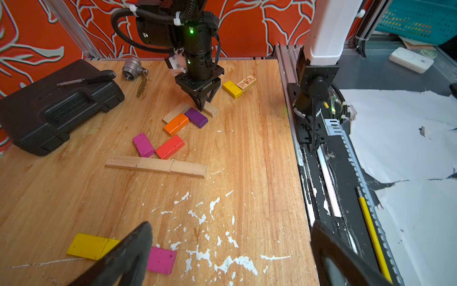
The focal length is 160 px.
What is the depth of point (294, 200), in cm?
31.5
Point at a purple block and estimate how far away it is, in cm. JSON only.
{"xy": [197, 118], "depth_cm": 41.7}
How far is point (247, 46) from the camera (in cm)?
63.0
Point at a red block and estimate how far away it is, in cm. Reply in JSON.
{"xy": [175, 143], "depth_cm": 37.8}
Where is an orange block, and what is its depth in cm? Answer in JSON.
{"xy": [180, 121], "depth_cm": 41.4}
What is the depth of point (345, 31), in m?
0.271
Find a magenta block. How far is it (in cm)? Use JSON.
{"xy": [162, 257], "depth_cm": 26.3}
